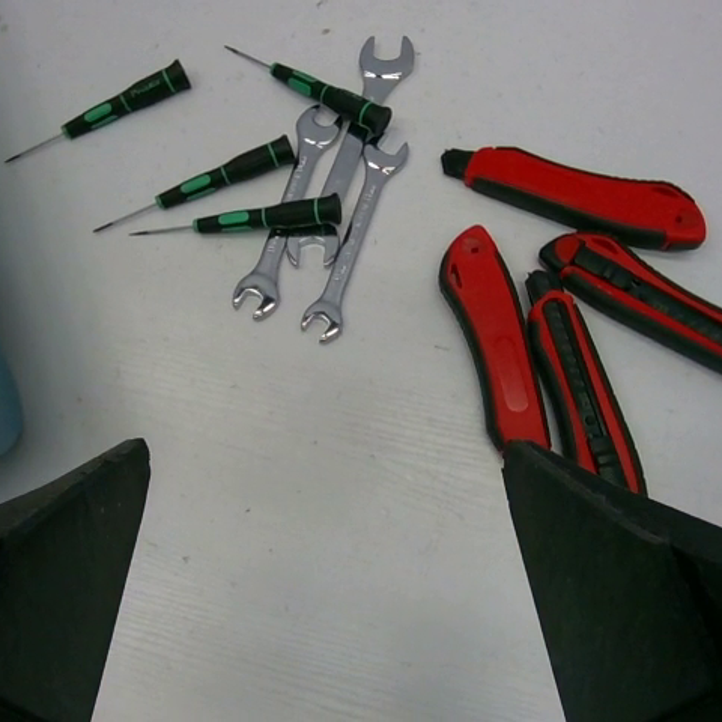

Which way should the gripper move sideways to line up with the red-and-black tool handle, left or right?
right
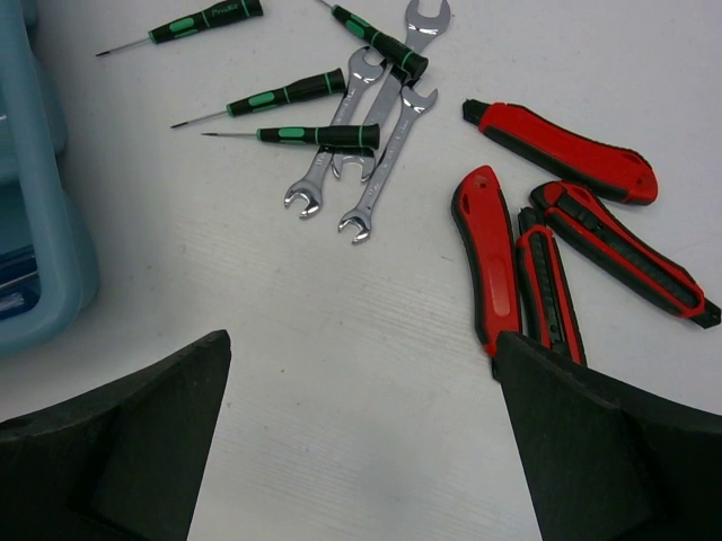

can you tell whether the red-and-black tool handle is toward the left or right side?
right
